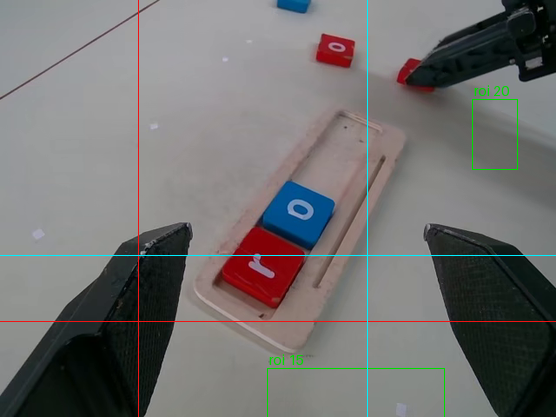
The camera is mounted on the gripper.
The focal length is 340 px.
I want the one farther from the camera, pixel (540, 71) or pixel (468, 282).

Farther: pixel (540, 71)

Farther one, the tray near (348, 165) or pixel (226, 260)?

That's the tray near (348, 165).

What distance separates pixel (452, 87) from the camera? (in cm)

28.3 cm or so.

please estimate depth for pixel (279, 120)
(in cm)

23.7 cm or so.

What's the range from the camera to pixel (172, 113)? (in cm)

It's 23.0 cm away.

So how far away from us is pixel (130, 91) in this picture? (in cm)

Roughly 23.4 cm from the viewpoint.

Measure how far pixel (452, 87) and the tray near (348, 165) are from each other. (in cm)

Roughly 14.2 cm in a straight line.

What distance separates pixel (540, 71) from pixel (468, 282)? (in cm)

~21.5 cm

